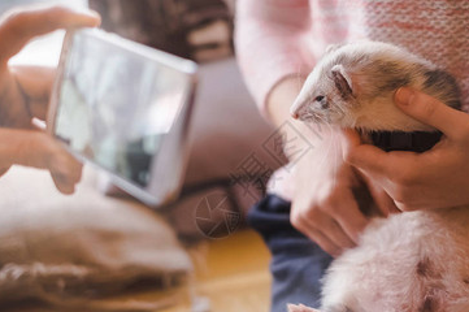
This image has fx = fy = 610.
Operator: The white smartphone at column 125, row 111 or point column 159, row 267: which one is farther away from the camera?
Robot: Point column 159, row 267.
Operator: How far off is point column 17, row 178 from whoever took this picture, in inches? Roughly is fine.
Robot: Approx. 17 inches.
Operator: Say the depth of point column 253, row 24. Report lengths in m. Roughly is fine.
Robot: Approx. 0.54 meters.
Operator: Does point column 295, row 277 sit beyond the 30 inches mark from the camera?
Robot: No.
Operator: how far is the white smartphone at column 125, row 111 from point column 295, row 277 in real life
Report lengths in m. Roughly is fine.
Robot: Approx. 0.19 meters.
